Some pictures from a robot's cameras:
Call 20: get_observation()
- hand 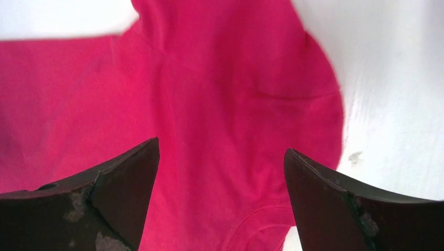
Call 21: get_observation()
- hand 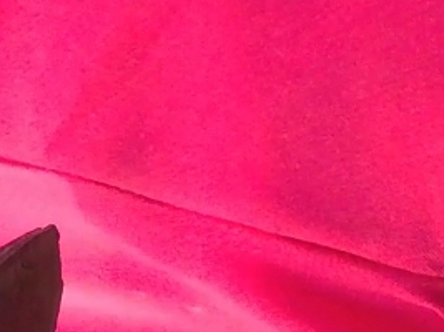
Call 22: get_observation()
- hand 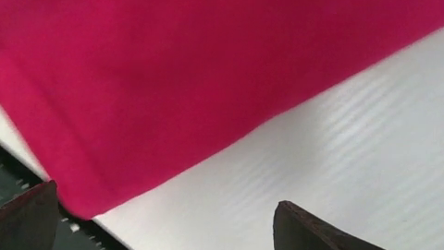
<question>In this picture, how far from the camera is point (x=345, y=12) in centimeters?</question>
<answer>~16.7 cm</answer>
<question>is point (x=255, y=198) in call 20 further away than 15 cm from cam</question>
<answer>yes</answer>
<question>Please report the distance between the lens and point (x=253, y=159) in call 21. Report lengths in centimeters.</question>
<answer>~14.0 cm</answer>
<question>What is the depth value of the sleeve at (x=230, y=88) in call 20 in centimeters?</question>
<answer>~21.8 cm</answer>
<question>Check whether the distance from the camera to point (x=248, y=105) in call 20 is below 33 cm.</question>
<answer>yes</answer>
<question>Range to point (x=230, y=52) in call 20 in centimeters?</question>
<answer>~21.1 cm</answer>
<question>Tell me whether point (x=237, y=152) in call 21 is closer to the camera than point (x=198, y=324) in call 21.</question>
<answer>yes</answer>
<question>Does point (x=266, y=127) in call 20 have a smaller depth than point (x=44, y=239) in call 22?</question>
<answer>no</answer>
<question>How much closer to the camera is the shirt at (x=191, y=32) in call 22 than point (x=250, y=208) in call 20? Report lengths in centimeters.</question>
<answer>6.2 cm</answer>
